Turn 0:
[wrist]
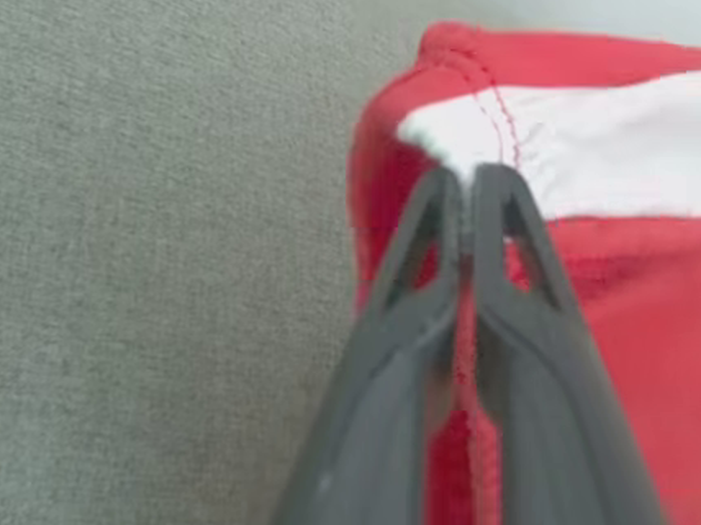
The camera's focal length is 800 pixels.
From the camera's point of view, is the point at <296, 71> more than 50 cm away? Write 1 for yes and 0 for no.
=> 0
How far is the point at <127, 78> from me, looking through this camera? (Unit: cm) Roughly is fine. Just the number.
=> 25
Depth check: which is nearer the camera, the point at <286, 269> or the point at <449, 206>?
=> point at <449, 206>
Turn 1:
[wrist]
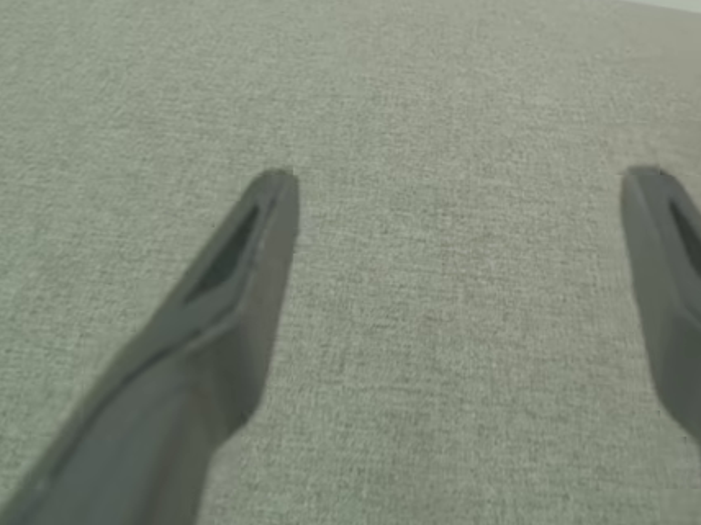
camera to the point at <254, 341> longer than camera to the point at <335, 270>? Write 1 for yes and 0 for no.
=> 0
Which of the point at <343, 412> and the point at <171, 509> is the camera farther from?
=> point at <343, 412>
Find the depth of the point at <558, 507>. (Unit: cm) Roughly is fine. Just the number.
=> 21
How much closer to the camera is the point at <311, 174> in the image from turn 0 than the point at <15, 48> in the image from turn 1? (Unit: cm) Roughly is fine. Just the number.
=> 5
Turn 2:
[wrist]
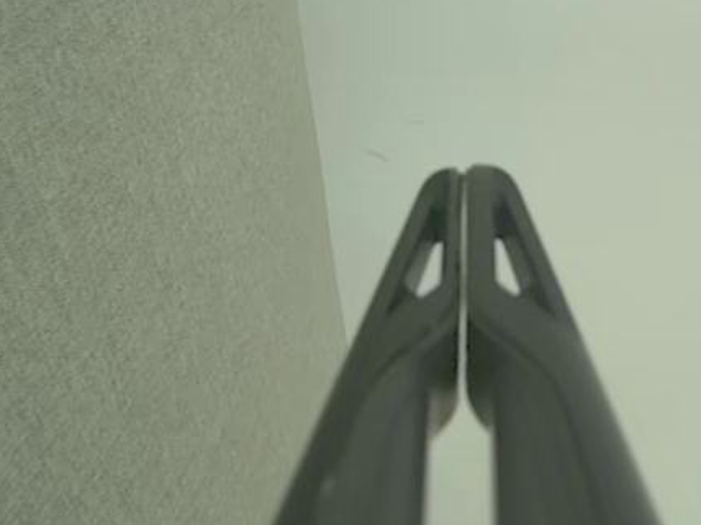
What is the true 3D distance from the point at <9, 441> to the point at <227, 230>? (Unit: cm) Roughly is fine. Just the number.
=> 15
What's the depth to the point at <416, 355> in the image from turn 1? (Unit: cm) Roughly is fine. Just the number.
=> 23
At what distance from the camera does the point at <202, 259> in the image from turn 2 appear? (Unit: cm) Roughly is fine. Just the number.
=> 34
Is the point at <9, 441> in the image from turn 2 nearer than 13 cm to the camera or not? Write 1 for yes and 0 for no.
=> 0
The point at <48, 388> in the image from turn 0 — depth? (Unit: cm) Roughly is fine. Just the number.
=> 20
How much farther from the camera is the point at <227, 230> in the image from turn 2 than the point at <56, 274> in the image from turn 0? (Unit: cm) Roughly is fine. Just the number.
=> 15
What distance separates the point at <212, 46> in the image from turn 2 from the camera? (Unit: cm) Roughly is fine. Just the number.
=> 34
